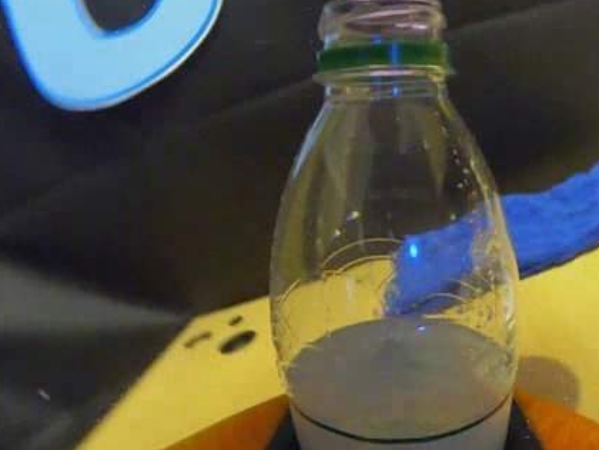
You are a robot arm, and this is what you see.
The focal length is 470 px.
Checking: how far is the surface at [37, 55] from my camera right now? A rough figure will do. Don't use digits.
forty-eight centimetres
Let me know the depth of the surface at [228, 390]. A rough figure will do. Don't use digits.
forty-three centimetres
For this photo, is the surface at [295, 263] or the surface at [200, 157] closer to the camera?
the surface at [295, 263]
So how far away from us is the surface at [214, 355] in this picture? A rough figure will do. Don't use digits.
fifty-two centimetres
depth from camera for the surface at [197, 245]
A rough figure will do. Don't use digits.
fifty-nine centimetres
please estimate depth for the surface at [230, 246]
A rough figure will do. Don't use digits.
fifty-nine centimetres
